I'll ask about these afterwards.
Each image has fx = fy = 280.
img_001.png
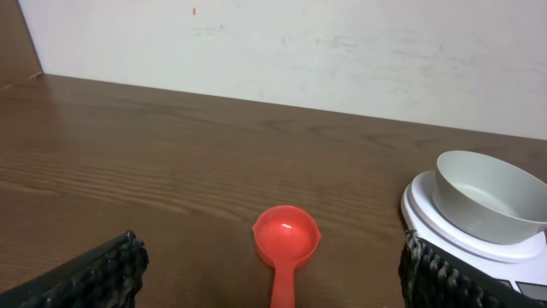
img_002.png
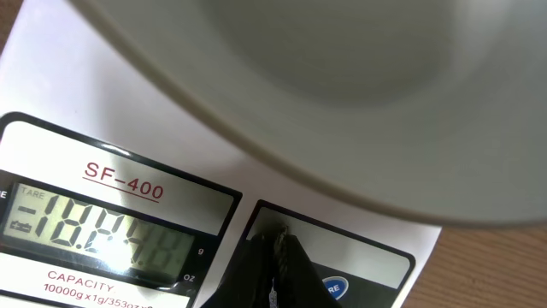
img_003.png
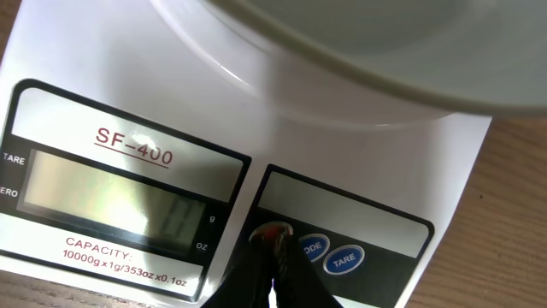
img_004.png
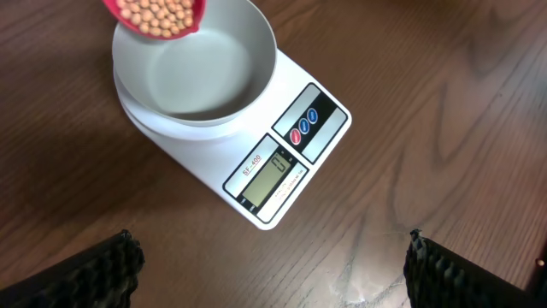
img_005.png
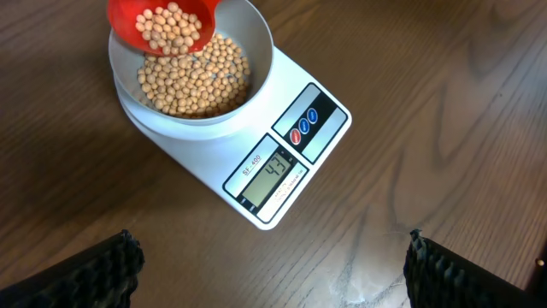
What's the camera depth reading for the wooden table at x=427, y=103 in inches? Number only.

13.2

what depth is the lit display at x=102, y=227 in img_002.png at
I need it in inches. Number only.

3.3

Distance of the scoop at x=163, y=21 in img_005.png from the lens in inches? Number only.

7.8

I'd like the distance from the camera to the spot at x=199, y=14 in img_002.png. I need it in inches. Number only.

3.2

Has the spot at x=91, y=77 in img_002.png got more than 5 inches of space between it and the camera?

No

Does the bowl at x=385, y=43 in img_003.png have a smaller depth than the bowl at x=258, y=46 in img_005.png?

Yes

